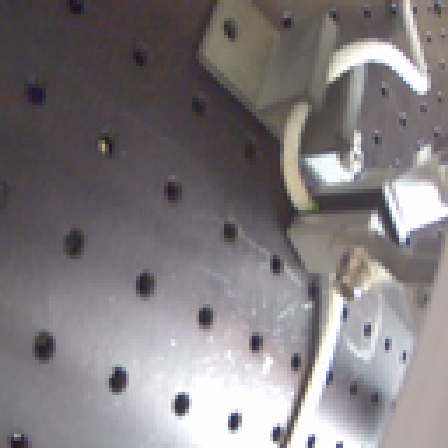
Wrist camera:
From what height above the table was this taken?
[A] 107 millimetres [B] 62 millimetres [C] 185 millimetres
A
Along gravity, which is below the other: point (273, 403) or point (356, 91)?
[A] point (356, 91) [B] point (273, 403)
B
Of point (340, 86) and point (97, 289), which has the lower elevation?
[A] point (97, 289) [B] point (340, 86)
A
